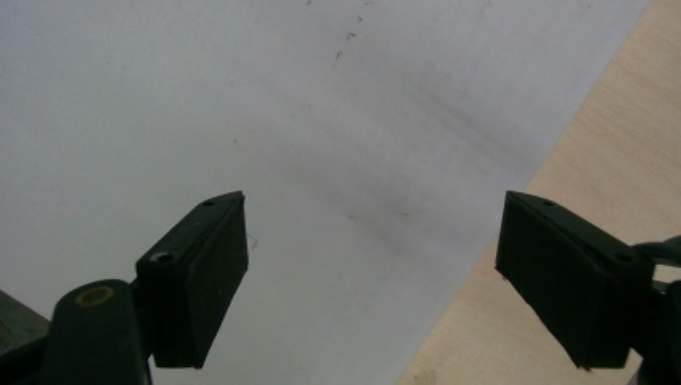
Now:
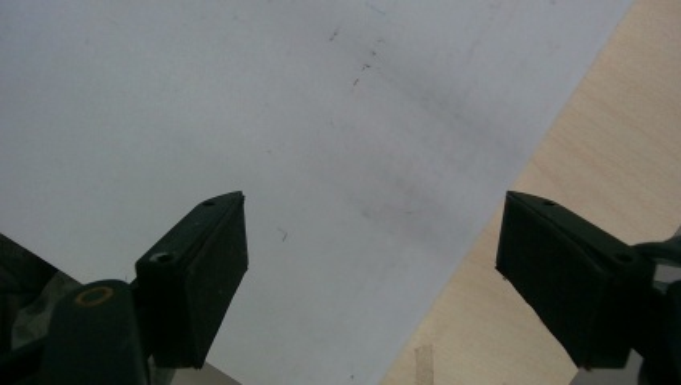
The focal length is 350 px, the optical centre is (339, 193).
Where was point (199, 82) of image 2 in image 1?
[150, 58]
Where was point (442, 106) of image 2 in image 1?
[445, 83]
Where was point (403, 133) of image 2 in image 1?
[398, 117]
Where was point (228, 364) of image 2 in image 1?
out of view
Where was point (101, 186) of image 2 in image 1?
[38, 186]
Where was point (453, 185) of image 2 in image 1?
[459, 180]
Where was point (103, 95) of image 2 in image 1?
[36, 75]
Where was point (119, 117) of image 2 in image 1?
[56, 103]
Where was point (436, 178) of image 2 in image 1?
[437, 172]
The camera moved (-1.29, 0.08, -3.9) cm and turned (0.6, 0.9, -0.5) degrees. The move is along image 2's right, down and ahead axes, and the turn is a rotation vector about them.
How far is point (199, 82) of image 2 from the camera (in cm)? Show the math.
Same point in image 1: (150, 58)
Lens distortion: small
Corrected for the turn = (150, 58) rotated by (-0.6, -0.9, 0.5) degrees = (145, 59)
Disparity in x = 145 - 199 = -54 px
Pixels from centre = 145 - 339 = -194 px
Depth = (focal length * move right - pixels from centre * move ahead) / disparity = (350 * (-1.29) - (-194) * (-3.9)) / (-54) = (-451.5 - 756.6) / (-54) = -1208.1 / (-54) = 22.4 cm
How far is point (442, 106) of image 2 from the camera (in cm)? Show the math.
Same point in image 1: (445, 83)
Lens distortion: small
Corrected for the turn = (445, 83) rotated by (-0.6, -0.9, 0.5) degrees = (440, 88)
Disparity in y = 88 - 106 = -18 px
Pixels from centre = 88 - 193 = -105 px
Depth = (focal length * move down - pixels from centre * move ahead) / disparity = (350 * 0.08 - (-105) * (-3.9)) / (-18) = (28 - 409.5) / (-18) = -381.5 / (-18) = 21.2 cm
